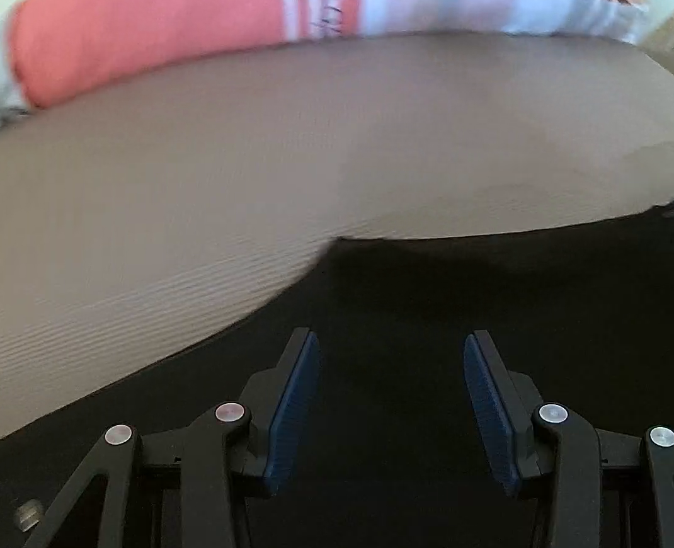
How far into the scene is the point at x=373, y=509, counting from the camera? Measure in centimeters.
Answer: Roughly 12.2 cm
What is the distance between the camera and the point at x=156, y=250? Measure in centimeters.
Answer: Roughly 19.4 cm
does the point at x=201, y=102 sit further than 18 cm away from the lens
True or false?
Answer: True
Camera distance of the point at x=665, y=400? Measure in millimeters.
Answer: Roughly 133 mm
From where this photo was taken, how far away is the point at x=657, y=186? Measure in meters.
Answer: Roughly 0.229 m
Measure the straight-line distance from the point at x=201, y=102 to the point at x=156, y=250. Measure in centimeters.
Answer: Roughly 15.3 cm
